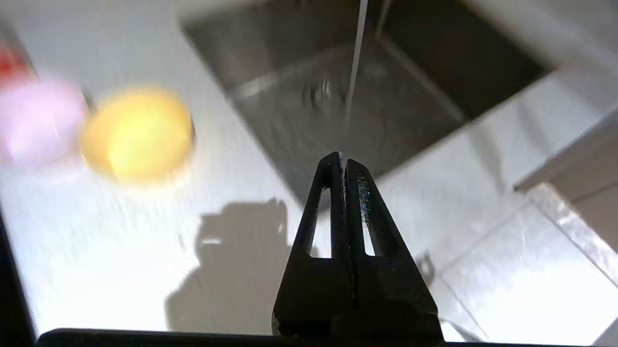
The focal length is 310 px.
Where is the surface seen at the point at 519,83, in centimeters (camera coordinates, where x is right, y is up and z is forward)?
(39.1, 17.9, 58.1)

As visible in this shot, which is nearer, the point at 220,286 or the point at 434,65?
the point at 220,286

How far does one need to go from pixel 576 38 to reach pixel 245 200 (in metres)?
0.649

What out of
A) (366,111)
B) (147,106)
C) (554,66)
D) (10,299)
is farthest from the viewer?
(366,111)

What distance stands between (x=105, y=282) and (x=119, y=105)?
8.70 inches

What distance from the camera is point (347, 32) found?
74.6 cm

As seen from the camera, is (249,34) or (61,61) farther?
(249,34)

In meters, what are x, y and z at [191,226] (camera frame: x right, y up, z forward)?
(-0.134, -0.055, 0.355)

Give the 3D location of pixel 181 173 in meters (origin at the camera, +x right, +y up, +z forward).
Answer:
(-0.158, 0.006, 0.384)

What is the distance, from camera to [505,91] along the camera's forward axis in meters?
0.609

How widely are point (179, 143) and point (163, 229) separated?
0.111 metres

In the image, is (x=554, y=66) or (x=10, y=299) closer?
(x=10, y=299)

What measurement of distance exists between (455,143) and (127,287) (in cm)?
43.7

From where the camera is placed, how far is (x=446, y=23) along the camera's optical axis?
655 millimetres

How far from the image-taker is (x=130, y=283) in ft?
1.065

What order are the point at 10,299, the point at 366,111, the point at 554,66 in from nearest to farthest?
the point at 10,299, the point at 554,66, the point at 366,111

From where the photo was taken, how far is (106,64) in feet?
1.485

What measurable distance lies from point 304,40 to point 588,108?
0.528 m

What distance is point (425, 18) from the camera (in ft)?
2.269

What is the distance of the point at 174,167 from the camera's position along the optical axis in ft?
1.263

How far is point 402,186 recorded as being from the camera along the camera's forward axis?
15.67 inches

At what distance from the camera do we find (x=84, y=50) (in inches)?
18.11

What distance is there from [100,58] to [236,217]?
12.95 inches
